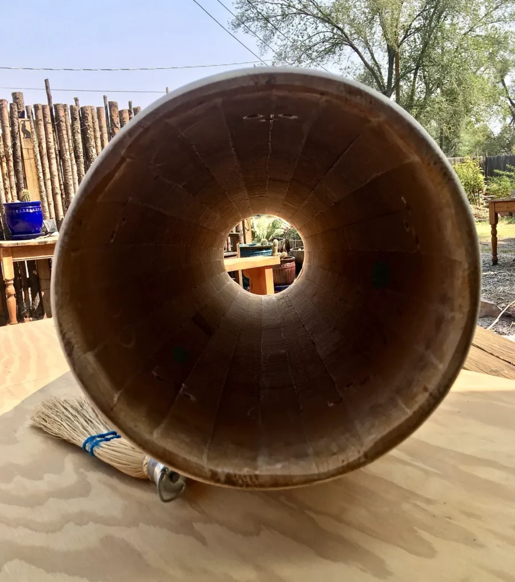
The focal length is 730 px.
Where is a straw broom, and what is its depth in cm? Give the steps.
Pixel: (103, 443)
Edges: (40, 403), (182, 490)
Size in the image = √((182 − 40)² + (490 − 403)²) = 167 px
Actual size ≈ 14.4 cm
Depth = focal length × actual size / size in the image = 730 × 14.4 / 167 = 62.9 cm
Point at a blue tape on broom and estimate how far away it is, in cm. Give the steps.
Pixel: (98, 440)
Edges: (82, 449), (117, 432)
Size in the image = √((117 − 82)² + (449 − 432)²) = 39 px
Actual size ≈ 3.3 cm
Depth = focal length × actual size / size in the image = 730 × 3.3 / 39 = 61.8 cm
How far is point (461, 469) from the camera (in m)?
0.599
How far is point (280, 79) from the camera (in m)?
0.502
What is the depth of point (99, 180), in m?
0.510
